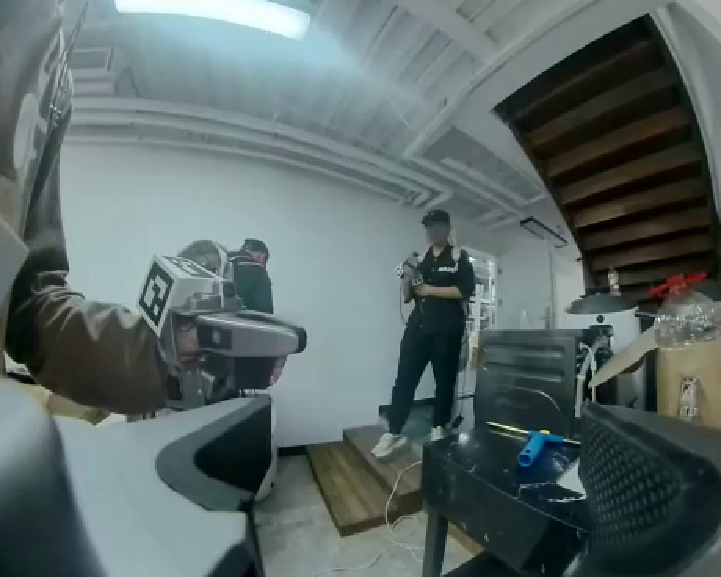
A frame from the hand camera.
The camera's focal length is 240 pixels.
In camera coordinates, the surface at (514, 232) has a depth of 2.83m.
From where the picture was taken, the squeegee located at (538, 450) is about 0.34m away.
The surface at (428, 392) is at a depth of 2.42m.
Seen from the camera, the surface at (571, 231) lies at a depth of 1.58m.
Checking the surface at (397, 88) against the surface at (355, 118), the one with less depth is the surface at (397, 88).
